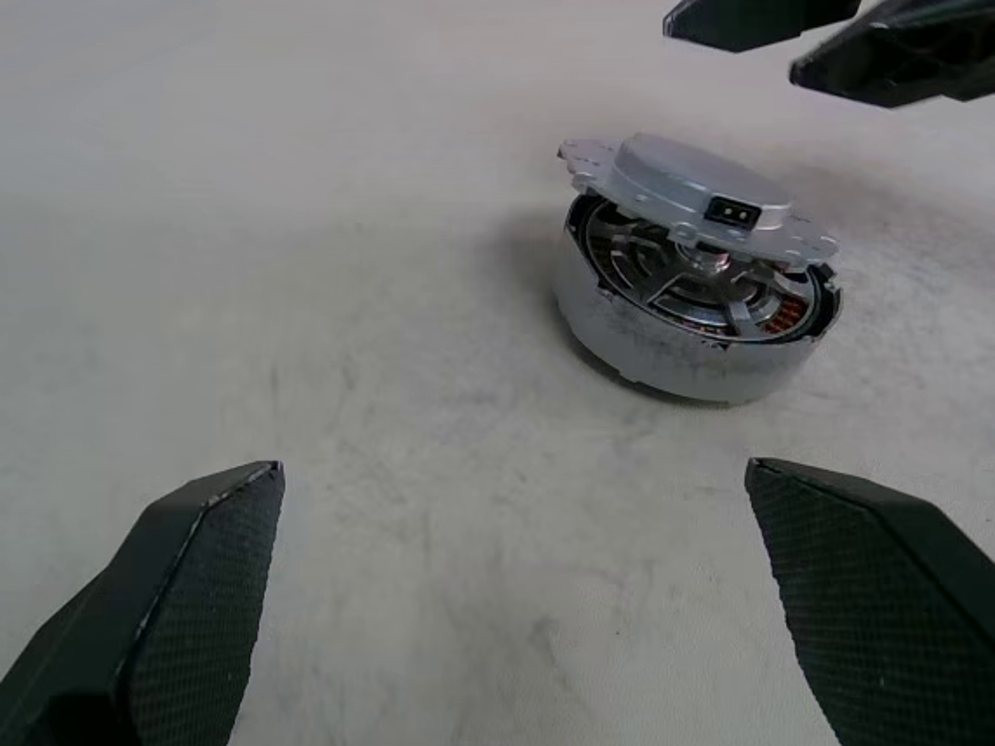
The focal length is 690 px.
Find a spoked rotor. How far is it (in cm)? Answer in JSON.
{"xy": [644, 265], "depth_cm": 22.1}
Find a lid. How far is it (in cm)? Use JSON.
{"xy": [701, 190], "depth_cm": 20.2}
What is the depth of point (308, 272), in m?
0.24
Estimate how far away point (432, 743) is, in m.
0.14
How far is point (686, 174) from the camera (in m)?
0.21
